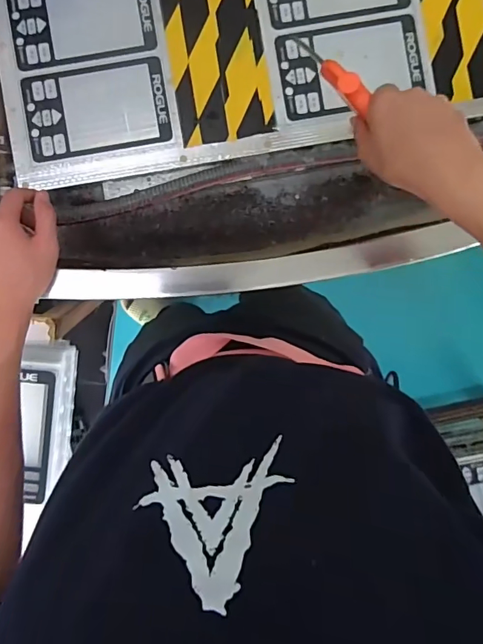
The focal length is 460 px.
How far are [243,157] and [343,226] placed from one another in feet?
0.92

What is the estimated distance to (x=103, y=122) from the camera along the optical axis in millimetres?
550

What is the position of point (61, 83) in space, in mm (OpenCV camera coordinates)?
(-237, -315, 530)

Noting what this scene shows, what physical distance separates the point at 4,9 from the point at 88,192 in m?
0.31

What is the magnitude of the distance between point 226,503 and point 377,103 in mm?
321

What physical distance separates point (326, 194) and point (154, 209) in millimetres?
299

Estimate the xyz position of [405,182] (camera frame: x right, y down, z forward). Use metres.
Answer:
(0.128, -0.116, 0.366)

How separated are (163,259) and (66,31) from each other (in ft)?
1.27

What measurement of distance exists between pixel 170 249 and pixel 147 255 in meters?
0.04

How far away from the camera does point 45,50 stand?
518 millimetres

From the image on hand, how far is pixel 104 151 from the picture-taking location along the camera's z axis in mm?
560

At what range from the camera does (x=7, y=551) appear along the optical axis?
0.43 m

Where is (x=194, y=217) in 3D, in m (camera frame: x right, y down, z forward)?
(-0.084, -0.190, 0.777)

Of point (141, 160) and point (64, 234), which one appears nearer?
point (141, 160)

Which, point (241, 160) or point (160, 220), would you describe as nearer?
point (241, 160)

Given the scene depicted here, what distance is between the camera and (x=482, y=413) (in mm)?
1400

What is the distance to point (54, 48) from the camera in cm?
51.9

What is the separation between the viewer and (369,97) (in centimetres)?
39.5

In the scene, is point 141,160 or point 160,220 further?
point 160,220

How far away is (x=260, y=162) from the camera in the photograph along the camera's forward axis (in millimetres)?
596

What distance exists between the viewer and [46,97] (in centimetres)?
53.3
